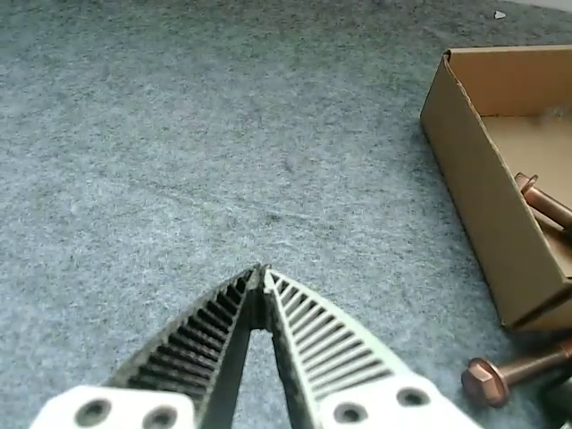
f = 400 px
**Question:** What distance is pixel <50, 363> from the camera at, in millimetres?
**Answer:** ~178 mm

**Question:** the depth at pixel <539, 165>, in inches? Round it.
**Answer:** ~10 in

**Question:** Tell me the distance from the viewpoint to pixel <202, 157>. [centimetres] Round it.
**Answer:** ~25 cm

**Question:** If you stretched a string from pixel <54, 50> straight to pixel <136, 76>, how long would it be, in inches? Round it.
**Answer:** ~3 in

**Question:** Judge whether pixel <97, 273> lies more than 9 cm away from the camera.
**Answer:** yes

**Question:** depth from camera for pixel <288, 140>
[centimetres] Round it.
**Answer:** ~26 cm

